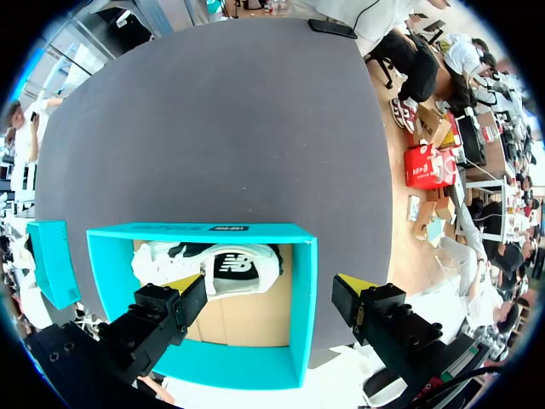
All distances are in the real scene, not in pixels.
The segment joining the point at (265, 128) and the point at (386, 217) has a length of 32.5 centimeters.
The range from the camera to the point at (285, 305) is 33.5 centimeters.
The point at (239, 324) appears at a camera distance of 32.9 centimeters.
Measured from the camera, the point at (390, 198) is 34.5 centimeters away.
Between the point at (123, 250) and the point at (404, 138), the nearer to the camera turns out to be the point at (123, 250).
From where the picture was taken, the point at (265, 128) is about 33.2 centimeters away.
Relative to the camera, the point at (386, 217) sits at a depth of 34.5 centimeters.
